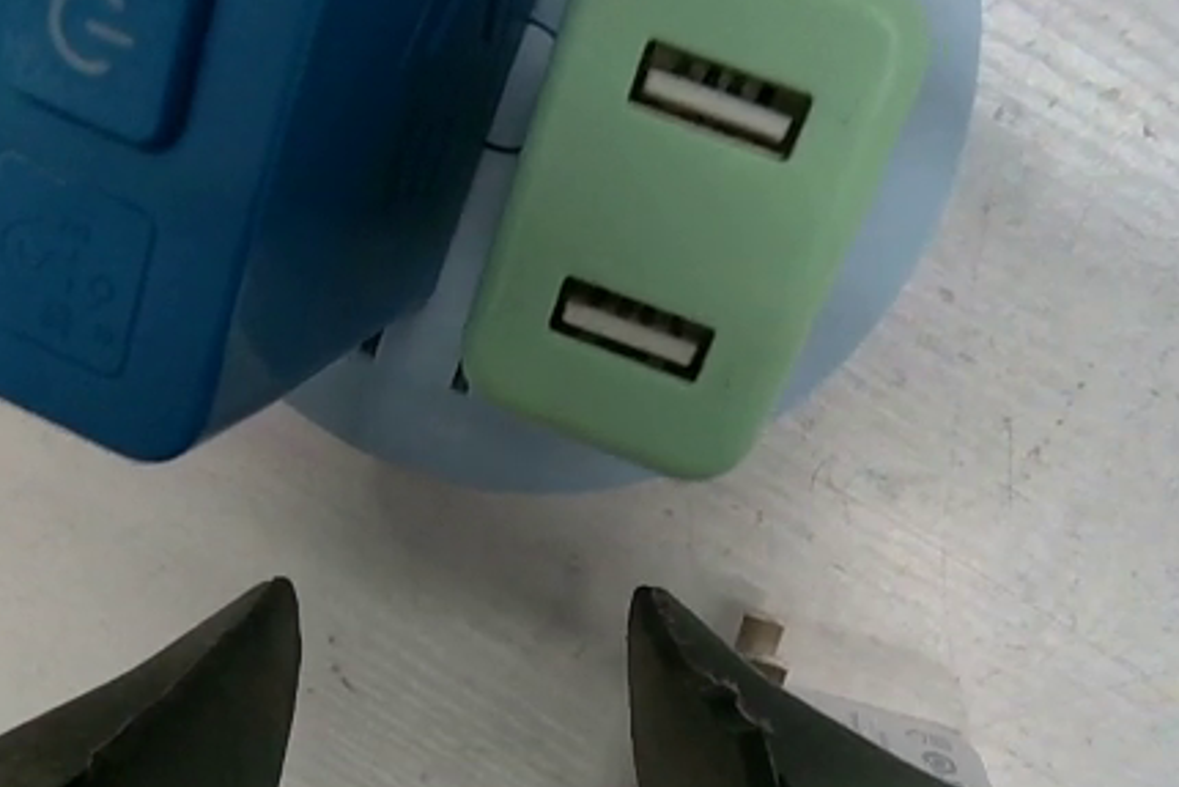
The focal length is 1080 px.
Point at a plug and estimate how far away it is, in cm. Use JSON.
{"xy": [738, 67], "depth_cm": 7.5}
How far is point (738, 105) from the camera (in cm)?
7.7
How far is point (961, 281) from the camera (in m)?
0.147
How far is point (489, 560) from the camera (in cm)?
17.8
